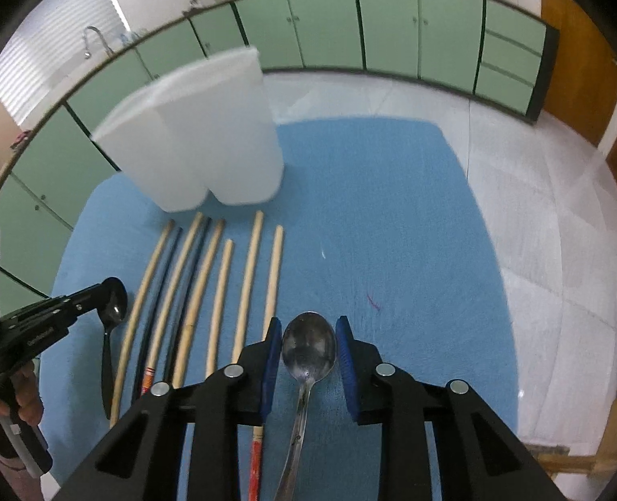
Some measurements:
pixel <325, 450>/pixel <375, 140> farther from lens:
Pixel <375, 140>.
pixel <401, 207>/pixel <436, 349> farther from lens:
Pixel <401, 207>.
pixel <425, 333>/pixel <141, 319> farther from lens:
Pixel <141, 319>.
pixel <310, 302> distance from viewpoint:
16.2 cm.
